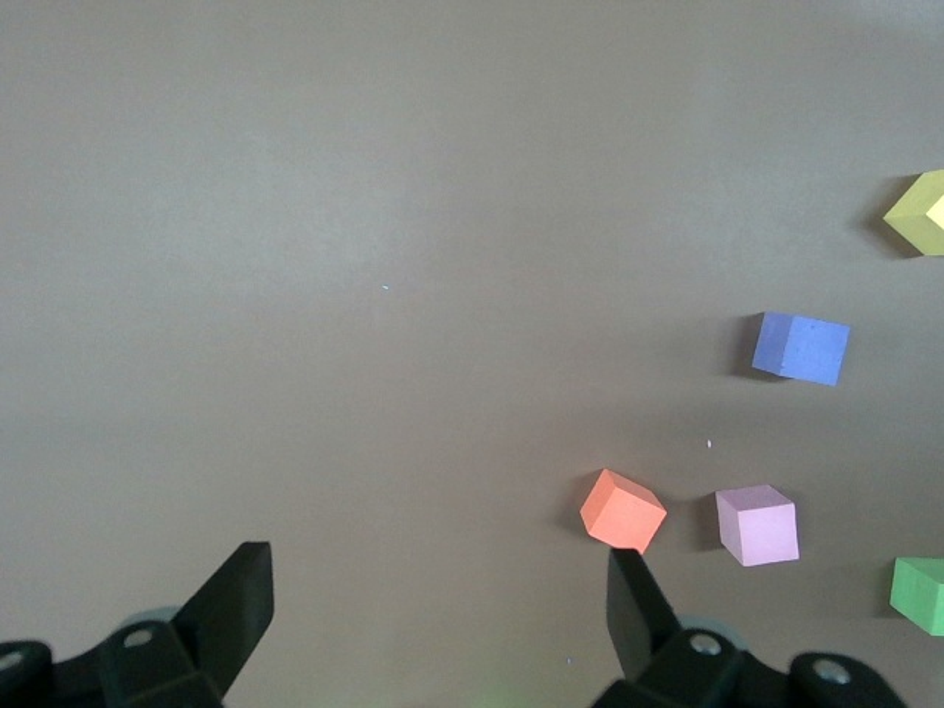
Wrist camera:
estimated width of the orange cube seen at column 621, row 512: 3.0 in.
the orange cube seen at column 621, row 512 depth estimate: 23.4 in.
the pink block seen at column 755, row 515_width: 3.0 in.
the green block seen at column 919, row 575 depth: 24.7 in.
